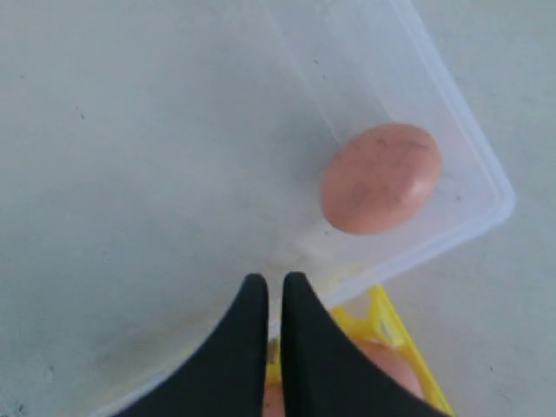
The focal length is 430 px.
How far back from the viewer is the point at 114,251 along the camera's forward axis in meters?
0.239

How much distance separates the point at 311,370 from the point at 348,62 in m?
0.176

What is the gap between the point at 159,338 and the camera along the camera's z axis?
240 millimetres

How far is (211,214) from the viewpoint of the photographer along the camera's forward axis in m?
0.231

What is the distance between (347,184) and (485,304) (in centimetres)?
10.3

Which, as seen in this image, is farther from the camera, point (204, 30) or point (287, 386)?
point (204, 30)

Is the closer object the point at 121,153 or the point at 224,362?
the point at 224,362

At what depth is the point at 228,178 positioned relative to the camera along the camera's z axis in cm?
22.9

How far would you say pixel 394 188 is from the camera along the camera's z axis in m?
0.177

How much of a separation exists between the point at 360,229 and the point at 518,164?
9.0cm

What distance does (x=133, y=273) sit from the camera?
0.239m

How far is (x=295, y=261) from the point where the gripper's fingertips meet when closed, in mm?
108

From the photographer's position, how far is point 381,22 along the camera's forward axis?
0.214 metres

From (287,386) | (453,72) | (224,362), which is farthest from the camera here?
(453,72)

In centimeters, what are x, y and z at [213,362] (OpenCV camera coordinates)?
(-1.1, 3.0, 7.4)

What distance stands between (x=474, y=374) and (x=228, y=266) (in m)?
0.140

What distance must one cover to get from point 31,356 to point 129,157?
0.130 metres

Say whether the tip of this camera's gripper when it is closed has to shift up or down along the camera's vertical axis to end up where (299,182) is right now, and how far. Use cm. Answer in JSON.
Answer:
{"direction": "up", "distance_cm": 3.6}

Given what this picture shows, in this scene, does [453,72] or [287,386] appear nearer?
[287,386]

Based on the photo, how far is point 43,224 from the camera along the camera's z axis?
244 millimetres

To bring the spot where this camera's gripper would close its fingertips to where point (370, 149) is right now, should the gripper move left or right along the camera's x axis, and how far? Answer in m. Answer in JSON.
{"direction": "right", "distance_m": 0.040}

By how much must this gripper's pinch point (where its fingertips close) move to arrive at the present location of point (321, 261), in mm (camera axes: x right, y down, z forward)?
(24, 6, 106)

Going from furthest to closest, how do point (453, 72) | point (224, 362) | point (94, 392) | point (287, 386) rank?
1. point (94, 392)
2. point (453, 72)
3. point (287, 386)
4. point (224, 362)

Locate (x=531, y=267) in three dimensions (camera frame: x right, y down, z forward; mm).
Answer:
(127, 38, 216)

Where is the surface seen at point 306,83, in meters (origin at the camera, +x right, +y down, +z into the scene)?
(0.015, -0.055, 0.221)

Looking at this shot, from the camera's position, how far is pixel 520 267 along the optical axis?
21.6 cm
